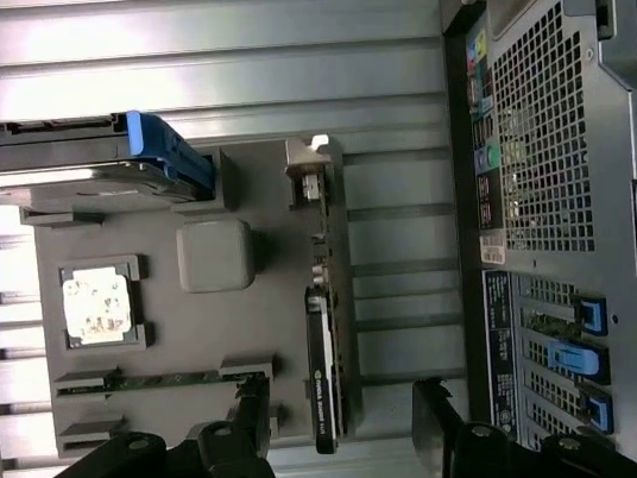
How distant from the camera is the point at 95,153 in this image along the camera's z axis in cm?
17.7

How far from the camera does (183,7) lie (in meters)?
0.338

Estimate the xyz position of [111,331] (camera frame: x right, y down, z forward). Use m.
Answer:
(-0.139, 0.062, 0.310)

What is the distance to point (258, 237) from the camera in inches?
12.92

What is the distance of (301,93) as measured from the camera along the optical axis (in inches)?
13.38

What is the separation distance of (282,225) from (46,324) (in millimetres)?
179

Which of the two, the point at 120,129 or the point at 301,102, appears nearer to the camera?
the point at 120,129

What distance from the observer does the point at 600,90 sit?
18.2 cm

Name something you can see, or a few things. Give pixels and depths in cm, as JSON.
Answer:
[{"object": "hard drive", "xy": [68, 157], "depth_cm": 17.6}, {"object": "narrow memory stick", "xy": [169, 378], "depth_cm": 31.5}, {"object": "square processor chip", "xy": [99, 306], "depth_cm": 30.9}, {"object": "grey holder", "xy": [252, 192], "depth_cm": 33.2}, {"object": "slatted metal table", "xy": [197, 43], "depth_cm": 33.8}, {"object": "graphics card", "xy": [325, 318], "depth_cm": 25.3}]

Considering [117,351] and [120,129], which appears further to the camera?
[117,351]

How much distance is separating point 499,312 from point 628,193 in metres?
0.164

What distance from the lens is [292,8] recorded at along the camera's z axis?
339mm

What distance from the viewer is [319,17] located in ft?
1.113

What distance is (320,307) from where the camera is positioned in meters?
0.255

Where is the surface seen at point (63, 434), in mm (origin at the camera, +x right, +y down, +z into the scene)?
(-169, 130, 303)

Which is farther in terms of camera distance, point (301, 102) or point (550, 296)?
point (301, 102)

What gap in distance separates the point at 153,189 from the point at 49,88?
180mm

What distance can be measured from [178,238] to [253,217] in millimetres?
144
